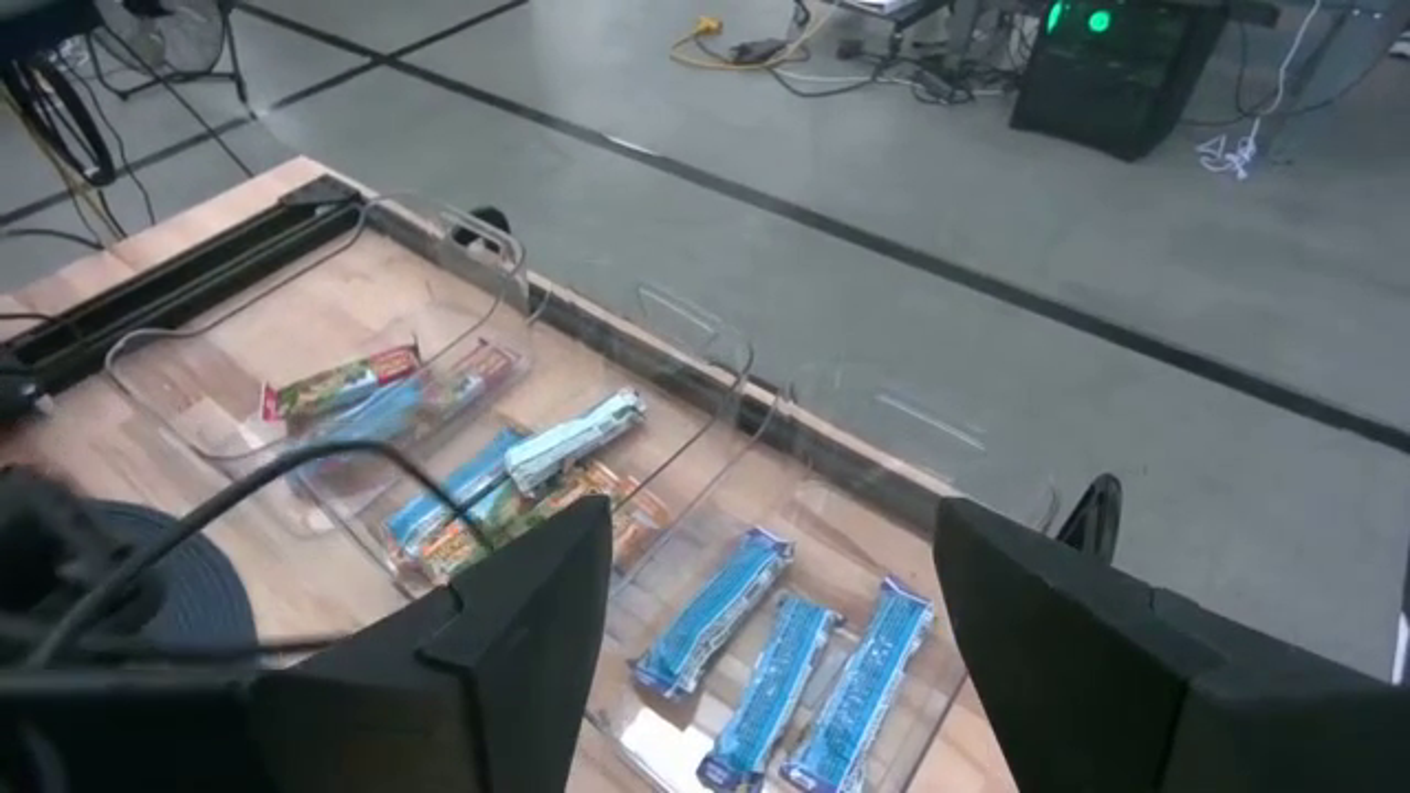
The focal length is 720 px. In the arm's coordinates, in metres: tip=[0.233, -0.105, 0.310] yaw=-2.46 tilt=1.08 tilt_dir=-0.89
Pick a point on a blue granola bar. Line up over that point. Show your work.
Blue granola bar: pixel (877, 670)
Where the gripper would land: below the image
Gap right in the image ≈ 0.090 m
Gap up in the image ≈ 0.102 m
Image right, in the arm's axes = (cos(yaw), sin(yaw)) = (cos(-2.46), sin(-2.46)) = (-0.777, -0.630)
Image up, in the arm's axes = (-sin(yaw), cos(yaw)) = (0.630, -0.777)
Move = gap right × image right + gap up × image up = 0.090 × (-0.777, -0.630) + 0.102 × (0.630, -0.777) = (-0.006, -0.136) m
New position = tip + move = (0.233, -0.105) + (-0.006, -0.136) = (0.227, -0.241) m
Length of the move = √((-0.006)² + (-0.136)²) = 0.136 m
Already lined up (within 0.02 m)? 0.136 ≥ 0.02, so no
